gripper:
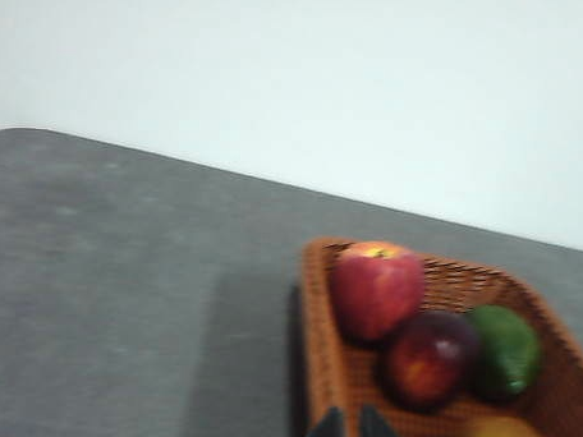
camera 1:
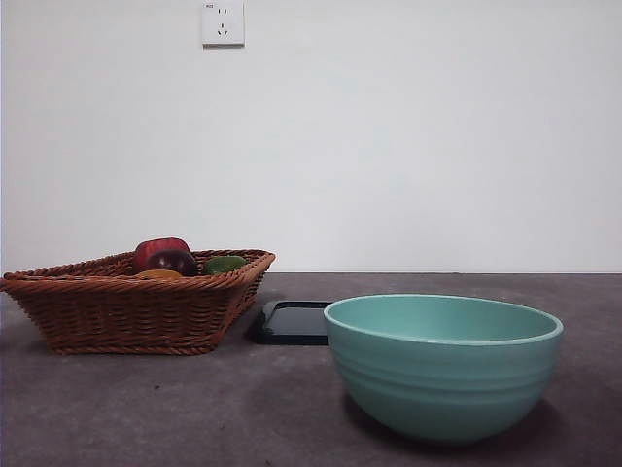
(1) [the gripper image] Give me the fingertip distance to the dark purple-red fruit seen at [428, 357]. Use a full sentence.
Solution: From the end effector fingertips to the dark purple-red fruit seen at [428, 357] it is 23.4 cm.
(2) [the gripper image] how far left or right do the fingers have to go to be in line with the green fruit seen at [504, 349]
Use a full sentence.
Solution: The lateral offset of the green fruit seen at [504, 349] from the gripper fingertips is 10.0 cm right.
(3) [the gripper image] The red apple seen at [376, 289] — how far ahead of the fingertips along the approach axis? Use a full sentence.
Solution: Moving straight along its axis, the tool tip reaches the level of the red apple seen at [376, 289] after 26.2 cm.
